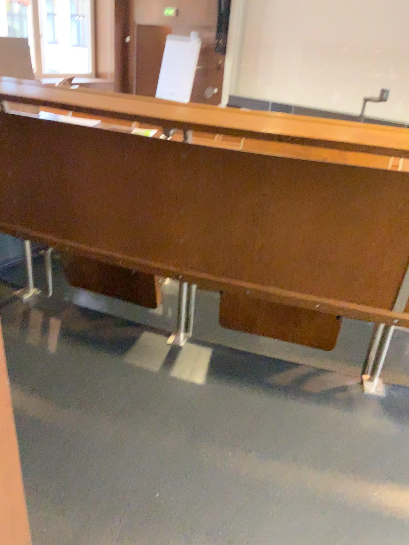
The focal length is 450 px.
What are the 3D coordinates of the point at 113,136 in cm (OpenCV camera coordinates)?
(-26, -37, 128)

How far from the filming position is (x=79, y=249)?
1.51 metres

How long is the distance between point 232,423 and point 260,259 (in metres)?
0.47

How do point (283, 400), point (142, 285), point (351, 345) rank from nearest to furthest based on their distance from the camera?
point (283, 400) < point (142, 285) < point (351, 345)

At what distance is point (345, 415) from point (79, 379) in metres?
0.81

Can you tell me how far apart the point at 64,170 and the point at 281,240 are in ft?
2.31

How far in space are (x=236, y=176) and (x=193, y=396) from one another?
0.66 metres

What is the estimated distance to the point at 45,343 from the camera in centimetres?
154

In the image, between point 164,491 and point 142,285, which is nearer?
point 164,491

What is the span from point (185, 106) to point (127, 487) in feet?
3.02

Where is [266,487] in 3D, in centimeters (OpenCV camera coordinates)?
(15, 52, 107)

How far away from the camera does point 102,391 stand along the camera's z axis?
1354mm

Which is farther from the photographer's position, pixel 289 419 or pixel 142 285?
pixel 142 285

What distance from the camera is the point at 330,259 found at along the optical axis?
4.20 feet

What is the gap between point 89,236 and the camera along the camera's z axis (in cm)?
150

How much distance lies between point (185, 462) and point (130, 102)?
37.3 inches

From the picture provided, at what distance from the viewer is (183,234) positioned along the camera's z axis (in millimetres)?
1373

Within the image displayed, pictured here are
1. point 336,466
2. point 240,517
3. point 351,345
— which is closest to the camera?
point 240,517

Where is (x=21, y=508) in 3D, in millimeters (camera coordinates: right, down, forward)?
(-298, 396, 743)

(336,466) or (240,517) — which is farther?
(336,466)

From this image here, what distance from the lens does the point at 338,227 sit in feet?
4.04

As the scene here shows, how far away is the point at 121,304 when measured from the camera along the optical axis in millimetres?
2076

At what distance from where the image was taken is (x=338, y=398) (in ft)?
4.65
